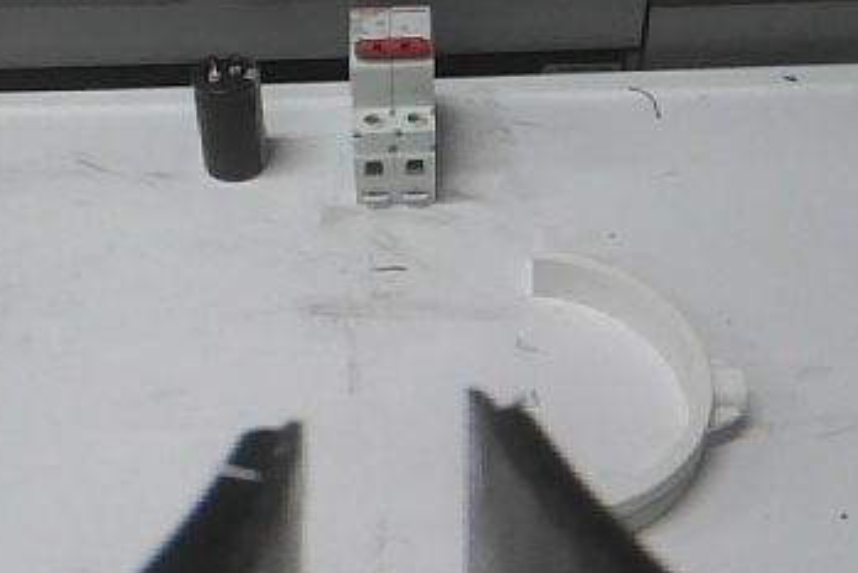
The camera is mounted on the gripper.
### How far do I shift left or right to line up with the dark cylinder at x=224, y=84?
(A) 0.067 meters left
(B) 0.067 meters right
A

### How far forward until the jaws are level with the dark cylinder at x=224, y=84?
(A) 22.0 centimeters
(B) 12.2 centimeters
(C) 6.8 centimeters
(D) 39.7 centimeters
D

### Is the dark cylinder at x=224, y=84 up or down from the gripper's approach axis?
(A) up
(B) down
B

